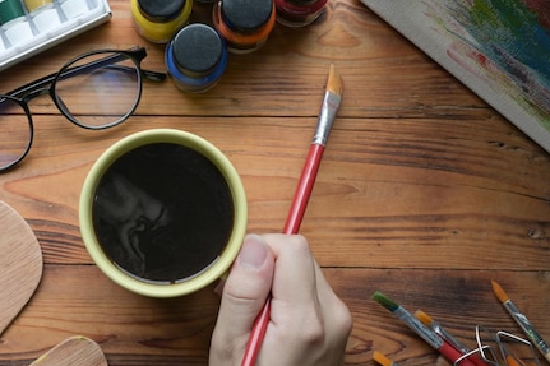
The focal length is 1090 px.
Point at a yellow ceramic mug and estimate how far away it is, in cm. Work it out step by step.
Location: (162, 213)
Edges: (120, 140), (206, 286)
Apparent size = √((206 − 120)² + (286 − 140)²) = 169 px
True size ≈ 9.3 cm
Depth = focal length × true size ÷ apparent size = 1090 × 9.3 ÷ 169 = 60.0 cm
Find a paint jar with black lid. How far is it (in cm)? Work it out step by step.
Location: (197, 58)
Edges: (190, 91), (202, 24)
Apparent size = √((202 − 190)² + (91 − 24)²) = 68 px
True size ≈ 3.9 cm
Depth = focal length × true size ÷ apparent size = 1090 × 3.9 ÷ 68 = 62.5 cm
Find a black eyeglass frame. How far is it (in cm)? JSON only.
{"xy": [35, 92], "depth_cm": 65.5}
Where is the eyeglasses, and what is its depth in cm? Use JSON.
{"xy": [70, 93], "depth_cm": 66.0}
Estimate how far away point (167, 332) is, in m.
0.652
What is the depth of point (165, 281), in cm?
60.3
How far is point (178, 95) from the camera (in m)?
0.660
